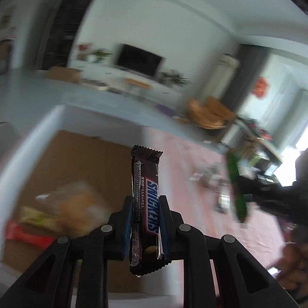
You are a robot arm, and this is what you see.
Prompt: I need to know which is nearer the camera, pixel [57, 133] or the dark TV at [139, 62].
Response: pixel [57, 133]

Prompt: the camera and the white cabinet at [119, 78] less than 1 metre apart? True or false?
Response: false

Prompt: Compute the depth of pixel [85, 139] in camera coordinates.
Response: 44.8 centimetres

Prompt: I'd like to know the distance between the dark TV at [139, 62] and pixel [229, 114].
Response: 196.2 centimetres

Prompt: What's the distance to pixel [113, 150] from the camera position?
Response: 47.0 centimetres

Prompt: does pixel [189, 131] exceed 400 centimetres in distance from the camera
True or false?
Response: false

